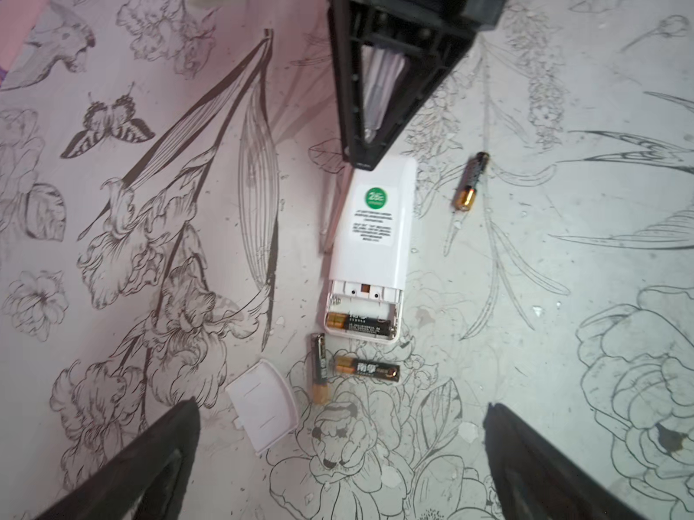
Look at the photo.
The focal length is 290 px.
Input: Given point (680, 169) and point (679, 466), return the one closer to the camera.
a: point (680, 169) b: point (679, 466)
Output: b
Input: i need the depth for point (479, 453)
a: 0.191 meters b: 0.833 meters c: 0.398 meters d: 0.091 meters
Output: a
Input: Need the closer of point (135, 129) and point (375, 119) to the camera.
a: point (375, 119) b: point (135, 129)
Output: a
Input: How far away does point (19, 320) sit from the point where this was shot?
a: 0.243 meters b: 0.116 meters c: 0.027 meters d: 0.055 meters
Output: a
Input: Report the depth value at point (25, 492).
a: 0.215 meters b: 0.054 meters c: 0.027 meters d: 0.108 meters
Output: a
